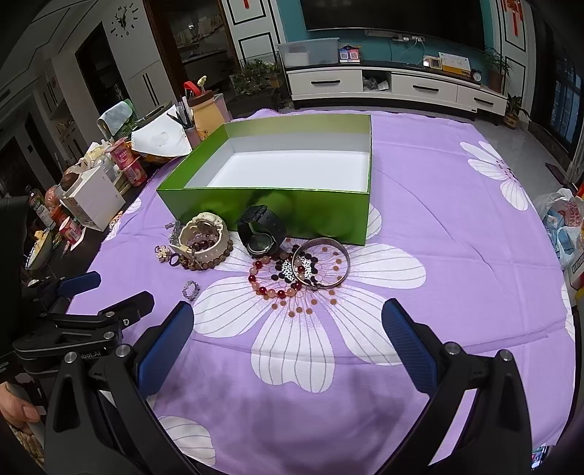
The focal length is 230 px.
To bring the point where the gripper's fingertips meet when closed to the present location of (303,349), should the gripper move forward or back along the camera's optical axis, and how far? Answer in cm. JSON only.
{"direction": "forward", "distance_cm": 5.4}

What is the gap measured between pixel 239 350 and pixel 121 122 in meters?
0.727

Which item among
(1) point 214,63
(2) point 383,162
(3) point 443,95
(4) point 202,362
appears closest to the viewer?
(4) point 202,362

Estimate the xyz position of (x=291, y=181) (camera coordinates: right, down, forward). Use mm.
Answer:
(4, -85, 336)

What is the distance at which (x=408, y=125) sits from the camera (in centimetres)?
41.2

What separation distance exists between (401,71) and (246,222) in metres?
1.875

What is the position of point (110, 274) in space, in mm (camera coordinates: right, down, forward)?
(-306, 63, 291)

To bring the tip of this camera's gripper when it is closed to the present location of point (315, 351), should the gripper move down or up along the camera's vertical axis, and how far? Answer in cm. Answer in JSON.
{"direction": "down", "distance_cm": 6.4}

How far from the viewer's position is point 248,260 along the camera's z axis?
10.17 inches

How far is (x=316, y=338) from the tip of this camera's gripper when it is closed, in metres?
0.083

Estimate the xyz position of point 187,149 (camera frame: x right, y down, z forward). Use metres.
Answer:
(-0.237, -0.206, 0.459)

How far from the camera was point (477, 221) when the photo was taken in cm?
22.4

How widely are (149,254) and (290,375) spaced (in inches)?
10.66

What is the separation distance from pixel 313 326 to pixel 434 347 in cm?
14.1

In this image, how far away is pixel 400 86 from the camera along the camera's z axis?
1332 mm

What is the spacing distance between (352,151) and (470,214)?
0.222m

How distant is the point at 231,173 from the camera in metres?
0.386

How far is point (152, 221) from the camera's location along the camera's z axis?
0.353 meters

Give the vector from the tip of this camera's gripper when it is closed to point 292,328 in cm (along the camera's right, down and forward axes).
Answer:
(0.2, 4.8, 6.9)

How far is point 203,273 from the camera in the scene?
0.259 meters

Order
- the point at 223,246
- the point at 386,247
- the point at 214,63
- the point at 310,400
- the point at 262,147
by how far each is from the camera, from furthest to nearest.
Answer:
the point at 214,63 → the point at 262,147 → the point at 223,246 → the point at 386,247 → the point at 310,400

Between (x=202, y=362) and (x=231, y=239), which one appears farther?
(x=231, y=239)

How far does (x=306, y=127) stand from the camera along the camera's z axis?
35.1cm

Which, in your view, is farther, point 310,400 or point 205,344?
point 205,344

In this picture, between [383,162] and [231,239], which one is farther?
[383,162]

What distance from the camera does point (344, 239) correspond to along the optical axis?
0.787 ft

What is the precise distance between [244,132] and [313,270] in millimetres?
305
